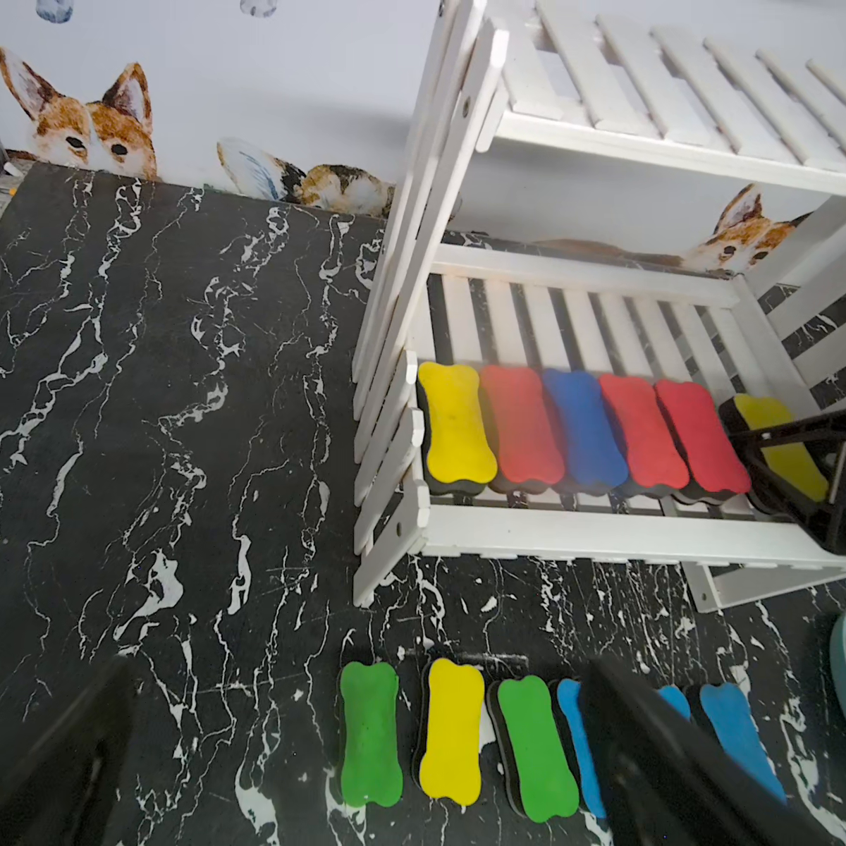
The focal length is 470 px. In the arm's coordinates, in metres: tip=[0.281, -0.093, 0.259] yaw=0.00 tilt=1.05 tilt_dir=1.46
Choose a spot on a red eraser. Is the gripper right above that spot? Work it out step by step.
Red eraser: at (527, 450)
Where the gripper would land: (290, 721)
Offset right in the picture ≈ 0.109 m
Offset up in the picture ≈ 0.112 m
Picture right, in the arm's axes = (cos(yaw), sin(yaw)) = (cos(0.00), sin(0.00)) = (1.000, 0.000)
Picture up, in the arm's axes = (-sin(yaw), cos(yaw)) = (0.000, 1.000)
Move = offset right × picture right + offset up × picture up = 0.109 × (1.000, 0.000) + 0.112 × (0.000, 1.000) = (0.109, 0.112) m
Target = tip + move = (0.281, -0.093) + (0.109, 0.112) = (0.390, 0.019) m
Length of the move = √(0.109² + 0.112²) = 0.156 m
Lined up (within 0.02 m)? 0.156 ≥ 0.02, so no
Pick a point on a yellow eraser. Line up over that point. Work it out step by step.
Yellow eraser: at (448, 770)
Where the gripper would land: (290, 721)
Offset right in the picture ≈ 0.097 m
Offset up in the picture ≈ -0.025 m
Picture right, in the arm's axes = (cos(yaw), sin(yaw)) = (cos(0.00), sin(0.00)) = (1.000, 0.000)
Picture up, in the arm's axes = (-sin(yaw), cos(yaw)) = (0.000, 1.000)
Move = offset right × picture right + offset up × picture up = 0.097 × (1.000, 0.000) + (-0.025) × (0.000, 1.000) = (0.097, -0.025) m
Target = tip + move = (0.281, -0.093) + (0.097, -0.025) = (0.378, -0.118) m
Length of the move = √(0.097² + (-0.025)²) = 0.100 m
Already lined up (within 0.02 m)? 0.100 ≥ 0.02, so no
